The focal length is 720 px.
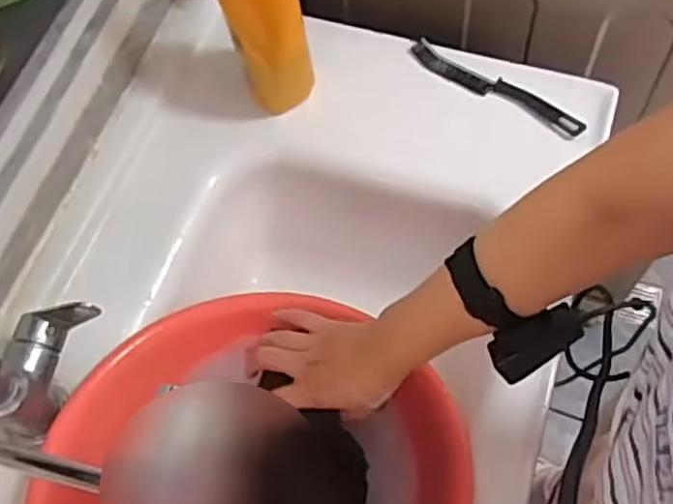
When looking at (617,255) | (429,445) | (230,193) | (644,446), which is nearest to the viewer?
(644,446)

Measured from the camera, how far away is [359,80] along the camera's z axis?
2.691ft

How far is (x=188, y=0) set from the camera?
865 millimetres

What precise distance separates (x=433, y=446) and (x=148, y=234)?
1.216 feet

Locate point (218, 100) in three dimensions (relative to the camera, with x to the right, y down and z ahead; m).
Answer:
(-0.131, -0.171, 0.818)

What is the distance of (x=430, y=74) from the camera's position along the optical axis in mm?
804

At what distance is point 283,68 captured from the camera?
71.7cm

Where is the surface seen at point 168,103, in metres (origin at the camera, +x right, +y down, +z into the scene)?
(-0.182, -0.163, 0.802)

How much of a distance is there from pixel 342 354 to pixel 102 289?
0.939ft

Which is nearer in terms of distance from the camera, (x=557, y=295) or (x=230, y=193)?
(x=557, y=295)

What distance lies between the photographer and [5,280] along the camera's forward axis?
0.694 metres

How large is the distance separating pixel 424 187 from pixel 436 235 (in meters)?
0.055

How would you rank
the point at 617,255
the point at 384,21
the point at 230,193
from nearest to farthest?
the point at 617,255 → the point at 230,193 → the point at 384,21

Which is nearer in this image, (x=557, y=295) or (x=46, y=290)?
(x=557, y=295)

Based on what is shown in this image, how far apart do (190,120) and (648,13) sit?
0.513 m

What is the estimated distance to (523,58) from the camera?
84.3 centimetres

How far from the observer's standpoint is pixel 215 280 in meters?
0.837

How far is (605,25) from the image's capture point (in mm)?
782

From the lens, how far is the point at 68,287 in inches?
29.10

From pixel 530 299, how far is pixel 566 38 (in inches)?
17.44

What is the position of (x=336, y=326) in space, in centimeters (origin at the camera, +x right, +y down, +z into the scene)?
(0.1, 6.5, 62.6)

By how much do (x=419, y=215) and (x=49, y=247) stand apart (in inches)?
14.96

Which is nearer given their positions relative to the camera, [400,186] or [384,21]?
[400,186]
